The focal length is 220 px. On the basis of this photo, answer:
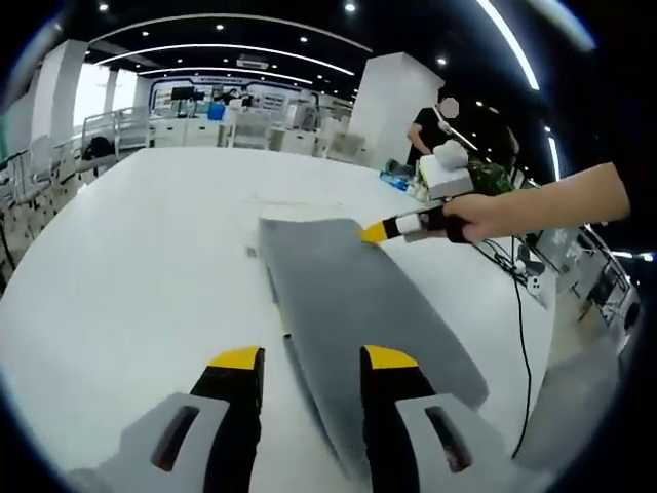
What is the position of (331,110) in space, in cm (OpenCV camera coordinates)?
(29.1, -398.7, 532.6)

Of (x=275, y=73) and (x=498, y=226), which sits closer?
(x=498, y=226)

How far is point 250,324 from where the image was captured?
0.19 meters

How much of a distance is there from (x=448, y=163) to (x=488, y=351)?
0.27 meters

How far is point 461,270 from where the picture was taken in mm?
411

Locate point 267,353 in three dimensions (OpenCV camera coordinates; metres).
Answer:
(-0.047, 0.091, 0.172)

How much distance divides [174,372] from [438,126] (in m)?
1.91

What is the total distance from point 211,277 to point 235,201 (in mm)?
218

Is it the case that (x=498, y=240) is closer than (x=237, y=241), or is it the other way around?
(x=237, y=241)

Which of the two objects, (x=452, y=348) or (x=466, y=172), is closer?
(x=452, y=348)

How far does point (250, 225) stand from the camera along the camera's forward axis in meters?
0.34

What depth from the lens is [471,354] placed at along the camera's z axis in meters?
0.21

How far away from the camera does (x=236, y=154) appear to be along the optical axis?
29.13 inches

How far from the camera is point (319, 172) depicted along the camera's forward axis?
2.511 feet

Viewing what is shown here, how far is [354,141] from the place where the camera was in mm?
2605

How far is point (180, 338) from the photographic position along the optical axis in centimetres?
15.3

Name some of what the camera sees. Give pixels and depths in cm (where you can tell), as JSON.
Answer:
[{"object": "black cable", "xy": [518, 308]}, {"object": "white table", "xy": [133, 267], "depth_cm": 19.2}, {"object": "grey towel", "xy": [359, 308], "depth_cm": 21.8}]

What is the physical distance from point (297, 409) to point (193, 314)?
129 mm
